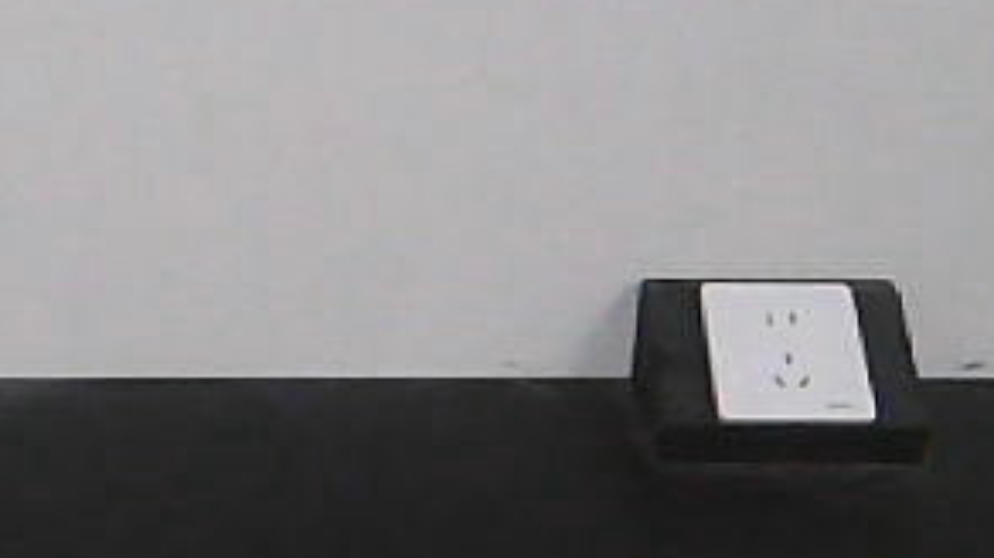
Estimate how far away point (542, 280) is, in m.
0.98
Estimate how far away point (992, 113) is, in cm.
94.6
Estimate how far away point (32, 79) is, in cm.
92.6
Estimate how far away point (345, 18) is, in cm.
91.6
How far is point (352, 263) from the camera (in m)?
0.98
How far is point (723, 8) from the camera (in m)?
0.91
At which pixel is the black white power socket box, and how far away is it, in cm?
(726, 372), 92.5 cm
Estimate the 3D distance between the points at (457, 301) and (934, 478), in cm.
28.1
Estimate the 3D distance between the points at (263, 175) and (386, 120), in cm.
7.7
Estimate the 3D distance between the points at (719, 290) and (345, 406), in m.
0.23
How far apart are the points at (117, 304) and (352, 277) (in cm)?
14.0
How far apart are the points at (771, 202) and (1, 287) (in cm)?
44.8
